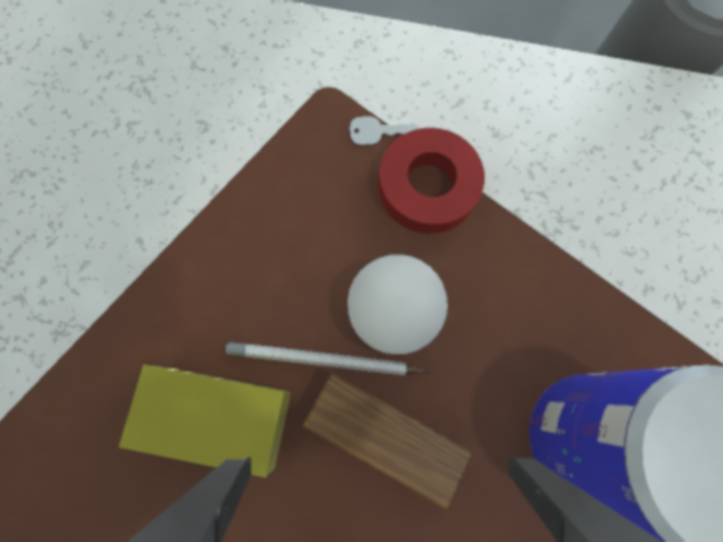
Question: the key at (375, 131) further than 50 cm from cam
Answer: No.

Question: The can at (684, 452) or the ball at (396, 304), farther from camera?
Answer: ball

Question: Quick one: depth of the pencil at (323, 359), in centimeters?
Answer: 28.4

Question: Estimate the distance between the camera and the block at (389, 440). Measure in centimeters.
Answer: 25.4

Question: Please determine how far apart the ball at (396, 304) and the block at (389, 440) are. Measure in centimeters.
Answer: 7.5

Question: Which is closer to where the photo was taken from, point (702, 310) or point (186, 377)?
Answer: point (186, 377)

Question: Work out how far point (289, 112) is from the camera's viewpoint. Measure in centimeters.
Answer: 33.4

